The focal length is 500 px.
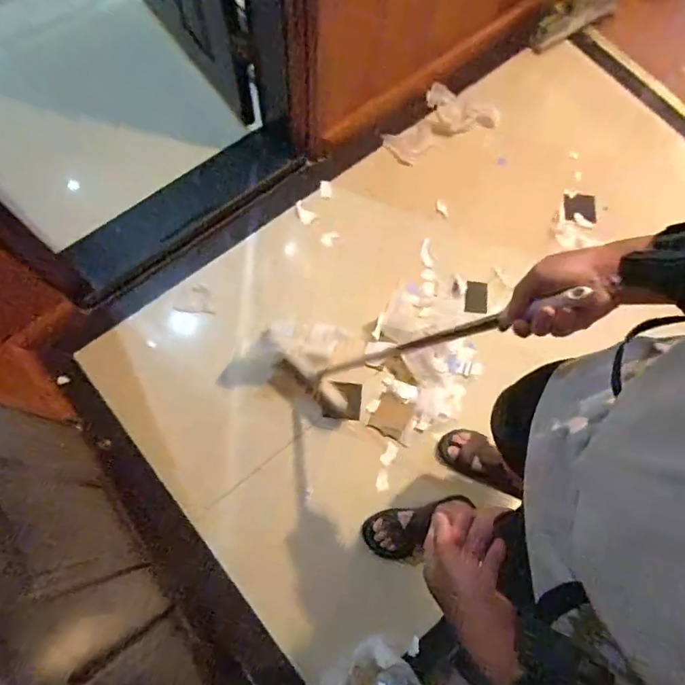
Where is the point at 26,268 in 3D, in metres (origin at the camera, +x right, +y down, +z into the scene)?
(-0.816, -0.190, 1.285)

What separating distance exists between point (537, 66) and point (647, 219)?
2.147 feet

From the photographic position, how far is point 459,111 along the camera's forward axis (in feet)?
5.301

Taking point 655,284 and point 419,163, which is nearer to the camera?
point 655,284

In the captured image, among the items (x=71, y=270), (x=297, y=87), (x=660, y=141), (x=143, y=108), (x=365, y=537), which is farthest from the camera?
(x=143, y=108)

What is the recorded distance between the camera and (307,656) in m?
1.105

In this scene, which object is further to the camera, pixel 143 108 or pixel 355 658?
pixel 143 108

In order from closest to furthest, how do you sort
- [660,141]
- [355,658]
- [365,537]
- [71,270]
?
[355,658] < [365,537] < [71,270] < [660,141]

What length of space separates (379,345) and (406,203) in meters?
0.486

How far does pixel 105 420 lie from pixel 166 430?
15.3cm

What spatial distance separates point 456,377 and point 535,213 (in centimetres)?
58.9

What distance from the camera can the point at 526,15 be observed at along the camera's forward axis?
164.7cm

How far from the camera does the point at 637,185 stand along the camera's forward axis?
5.226ft

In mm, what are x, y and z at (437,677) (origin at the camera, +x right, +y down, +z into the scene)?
(207, 731, 1086)

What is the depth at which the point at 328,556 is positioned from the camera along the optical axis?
123.5cm

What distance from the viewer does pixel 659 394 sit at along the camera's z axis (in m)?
0.311

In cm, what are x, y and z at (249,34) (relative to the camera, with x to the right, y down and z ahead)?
(-24.2, -80.1, 129.7)

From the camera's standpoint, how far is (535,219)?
5.007 ft

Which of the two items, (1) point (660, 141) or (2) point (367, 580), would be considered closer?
(2) point (367, 580)

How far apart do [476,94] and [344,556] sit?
1476 mm

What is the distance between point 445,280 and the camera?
1.462 metres

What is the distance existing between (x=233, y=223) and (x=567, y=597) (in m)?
1.352

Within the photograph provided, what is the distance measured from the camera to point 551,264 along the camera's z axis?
1.736 ft
